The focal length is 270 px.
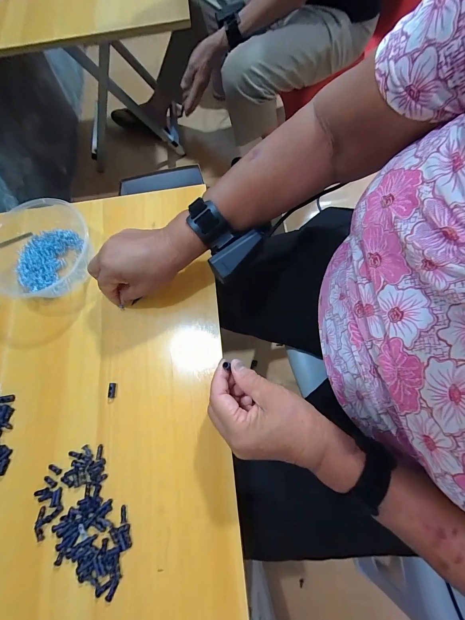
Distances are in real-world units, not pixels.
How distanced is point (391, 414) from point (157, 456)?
10.48 inches

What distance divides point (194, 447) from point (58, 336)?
235 mm

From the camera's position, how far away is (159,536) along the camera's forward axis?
30.5cm

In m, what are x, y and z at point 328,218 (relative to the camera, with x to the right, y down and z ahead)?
(0.151, -0.145, 0.434)

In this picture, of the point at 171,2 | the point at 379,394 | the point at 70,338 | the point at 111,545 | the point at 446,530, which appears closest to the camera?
the point at 446,530

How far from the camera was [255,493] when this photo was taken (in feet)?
1.25

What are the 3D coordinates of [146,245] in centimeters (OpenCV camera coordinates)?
(-10.0, -7.5, 32.1)

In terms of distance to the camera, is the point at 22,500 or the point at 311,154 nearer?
the point at 311,154

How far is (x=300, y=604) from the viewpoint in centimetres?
69.5

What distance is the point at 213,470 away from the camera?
32.8 cm

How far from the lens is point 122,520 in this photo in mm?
306

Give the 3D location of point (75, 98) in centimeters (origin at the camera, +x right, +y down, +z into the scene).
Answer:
(-70.1, -94.5, 122.9)

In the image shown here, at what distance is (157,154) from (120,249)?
3.283 ft

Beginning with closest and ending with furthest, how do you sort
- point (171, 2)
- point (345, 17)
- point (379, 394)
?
point (379, 394)
point (171, 2)
point (345, 17)

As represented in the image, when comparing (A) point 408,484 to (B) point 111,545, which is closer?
(A) point 408,484

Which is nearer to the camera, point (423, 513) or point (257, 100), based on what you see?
point (423, 513)

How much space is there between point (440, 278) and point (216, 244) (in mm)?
220

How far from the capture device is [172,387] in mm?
355

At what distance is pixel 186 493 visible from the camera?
12.59 inches

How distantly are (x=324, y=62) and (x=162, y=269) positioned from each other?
2.467ft

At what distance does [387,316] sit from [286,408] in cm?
11.9

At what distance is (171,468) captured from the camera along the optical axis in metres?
0.33

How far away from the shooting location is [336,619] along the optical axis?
0.68 metres
